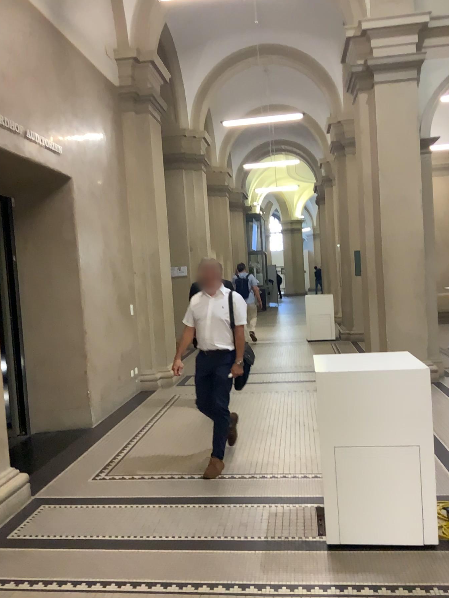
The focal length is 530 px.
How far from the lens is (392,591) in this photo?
8.34ft

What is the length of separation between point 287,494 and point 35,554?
5.44 ft

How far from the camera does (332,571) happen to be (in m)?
2.73

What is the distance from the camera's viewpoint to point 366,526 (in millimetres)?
2921

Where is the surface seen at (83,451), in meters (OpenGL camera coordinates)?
(-1.30, -1.41, -4.90)

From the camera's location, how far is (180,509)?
358cm

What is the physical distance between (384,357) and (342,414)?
525 mm

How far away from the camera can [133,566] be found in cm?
288

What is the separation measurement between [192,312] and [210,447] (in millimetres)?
1227

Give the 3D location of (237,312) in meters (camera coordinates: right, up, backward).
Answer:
(0.11, -0.11, -4.32)

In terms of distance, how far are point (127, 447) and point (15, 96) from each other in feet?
10.6

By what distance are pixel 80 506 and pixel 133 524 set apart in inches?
20.7

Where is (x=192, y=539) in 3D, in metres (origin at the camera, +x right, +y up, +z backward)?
(-0.19, -1.42, -3.15)

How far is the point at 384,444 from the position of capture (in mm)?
2881

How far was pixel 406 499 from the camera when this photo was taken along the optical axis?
288 cm

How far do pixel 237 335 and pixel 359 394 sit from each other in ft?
5.21

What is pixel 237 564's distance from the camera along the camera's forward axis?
9.34ft

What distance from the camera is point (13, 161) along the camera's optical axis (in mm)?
4541
